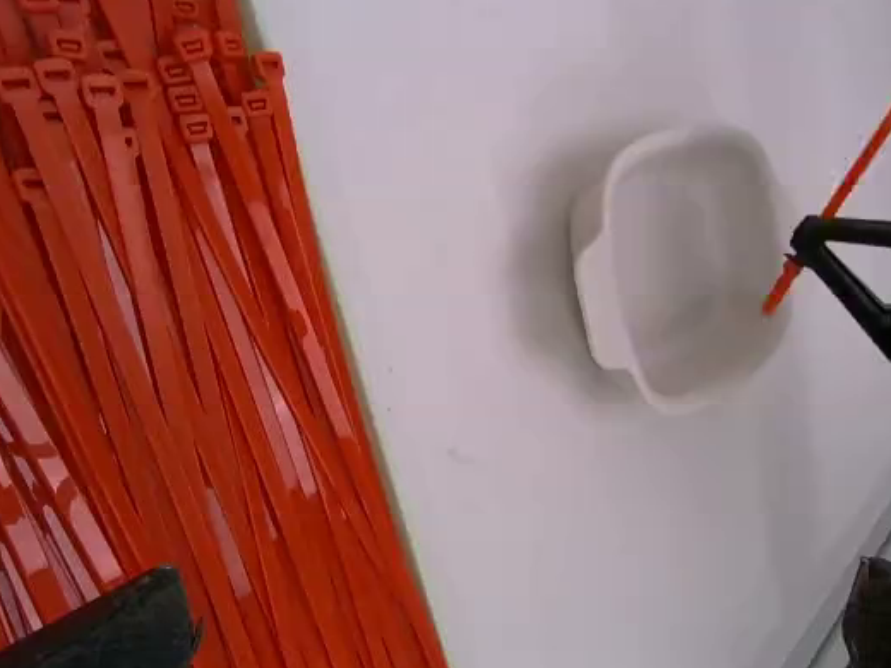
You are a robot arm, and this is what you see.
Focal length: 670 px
- the white bowl located at column 675, row 242 left-right relation to gripper: Right
- tool tip to the white bowl located at column 675, row 242 along axis: 34 cm
